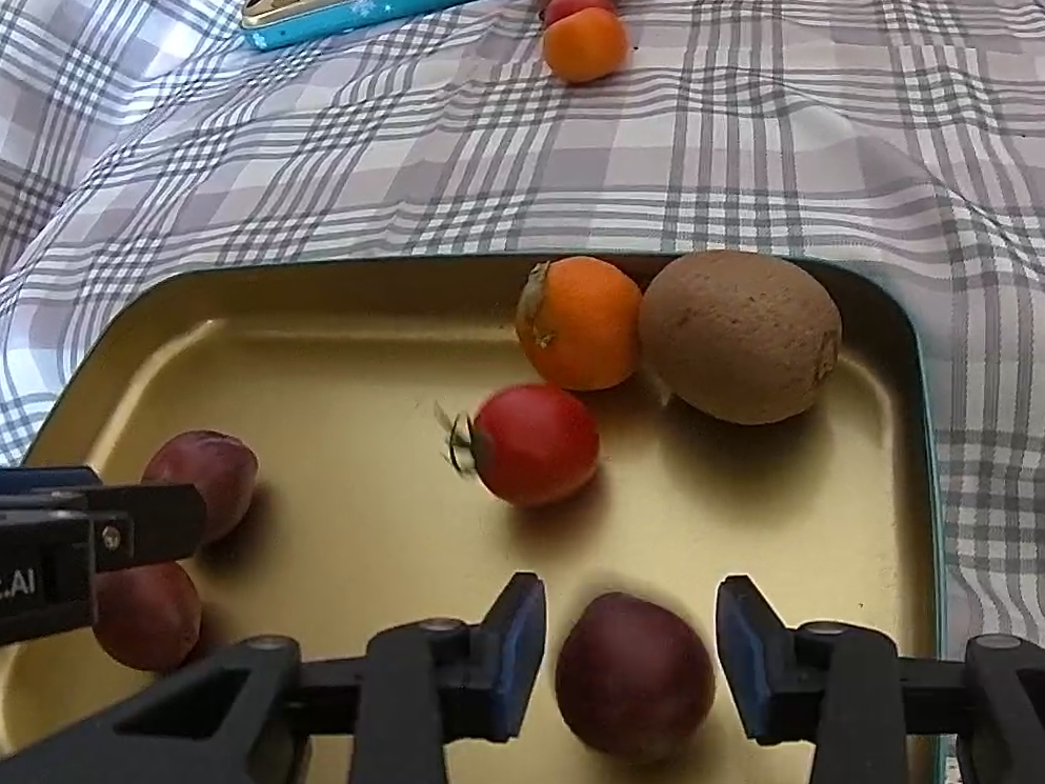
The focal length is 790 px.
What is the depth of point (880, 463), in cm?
22.4
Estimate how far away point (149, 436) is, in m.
0.273
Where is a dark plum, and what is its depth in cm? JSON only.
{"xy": [632, 678], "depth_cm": 13.5}
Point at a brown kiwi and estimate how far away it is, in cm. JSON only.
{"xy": [737, 334], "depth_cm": 21.2}
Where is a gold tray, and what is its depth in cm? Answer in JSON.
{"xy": [403, 270], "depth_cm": 27.2}
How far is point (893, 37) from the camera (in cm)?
34.8
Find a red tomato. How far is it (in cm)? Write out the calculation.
Position in the image: (534, 443)
Edges: (502, 388), (548, 505)
Size in the image = √((548 − 502)² + (505 − 388)²) = 126 px
Physical size ≈ 3.5 cm
Distance = focal length × physical size ÷ size in the image = 790 × 3.5 ÷ 126 = 21.9 cm
